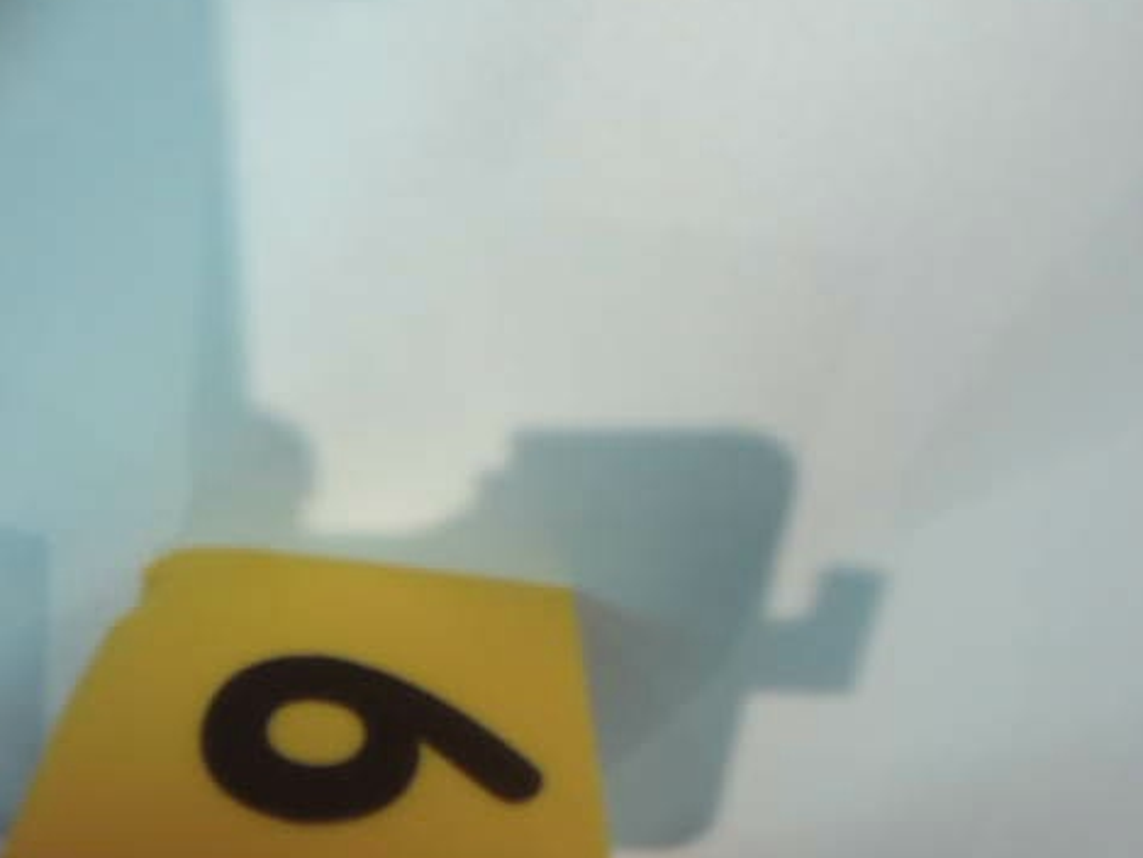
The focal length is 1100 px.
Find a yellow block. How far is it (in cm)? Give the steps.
Location: (310, 800)
Edges: (13, 832), (603, 832)
Size in pixels = 603 - 13 = 590 px
Real size: about 4.7 cm
Distance = focal length * real size / size in pixels = 1100 * 4.7 / 590 = 8.8 cm
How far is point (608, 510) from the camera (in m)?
0.12
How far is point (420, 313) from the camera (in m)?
0.11
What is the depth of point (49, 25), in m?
0.10
